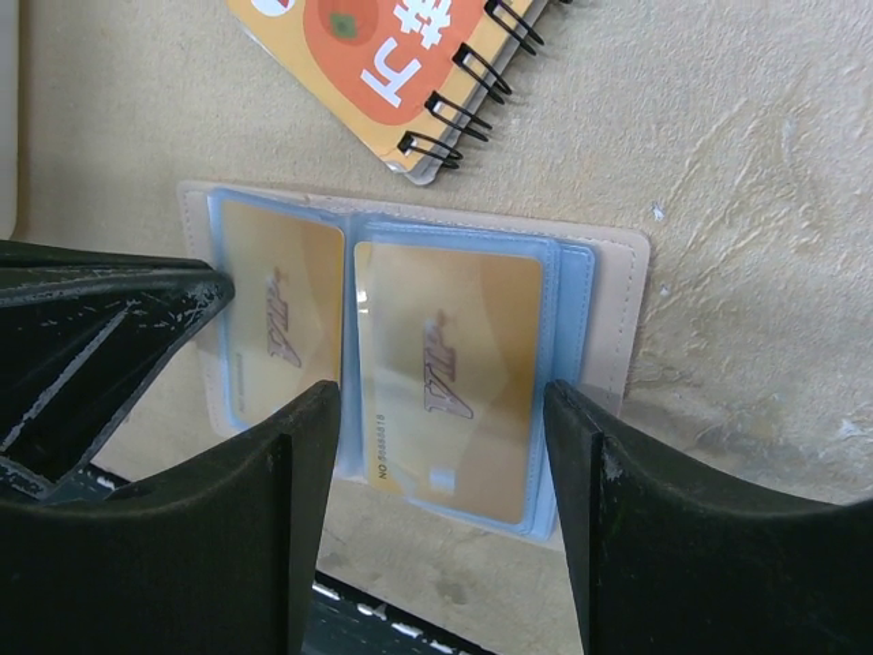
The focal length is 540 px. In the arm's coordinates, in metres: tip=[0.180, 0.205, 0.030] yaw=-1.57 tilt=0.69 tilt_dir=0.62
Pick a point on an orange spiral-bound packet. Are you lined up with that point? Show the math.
Orange spiral-bound packet: pixel (396, 68)
Where the gripper would land, going straight down: (457, 377)
Offset right in the picture ≈ -0.014 m
Offset up in the picture ≈ 0.083 m
Picture right, in the arm's axes = (cos(yaw), sin(yaw)) = (cos(-1.57), sin(-1.57)) = (0.001, -1.000)
Picture up, in the arm's axes = (-sin(yaw), cos(yaw)) = (1.000, 0.001)
Move = offset right × picture right + offset up × picture up = -0.014 × (0.001, -1.000) + 0.083 × (1.000, 0.001) = (0.083, 0.014) m
New position = tip + move = (0.180, 0.205) + (0.083, 0.014) = (0.263, 0.219) m
Distance to move = √(0.083² + 0.014²) = 0.084 m
Lined up (within 0.02 m)? 0.084 ≥ 0.02, so no
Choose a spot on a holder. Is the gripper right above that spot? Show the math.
Holder: pixel (621, 314)
Where the gripper would land, going straight down: (457, 377)
Offset right in the picture ≈ 0.043 m
Offset up in the picture ≈ 0.023 m
Picture right, in the arm's axes = (cos(yaw), sin(yaw)) = (cos(-1.57), sin(-1.57)) = (0.001, -1.000)
Picture up, in the arm's axes = (-sin(yaw), cos(yaw)) = (1.000, 0.001)
Move = offset right × picture right + offset up × picture up = 0.043 × (0.001, -1.000) + 0.023 × (1.000, 0.001) = (0.023, -0.043) m
New position = tip + move = (0.180, 0.205) + (0.023, -0.043) = (0.203, 0.162) m
Distance to move = √(0.023² + (-0.043)²) = 0.049 m
Lined up (within 0.02 m)? 0.049 ≥ 0.02, so no
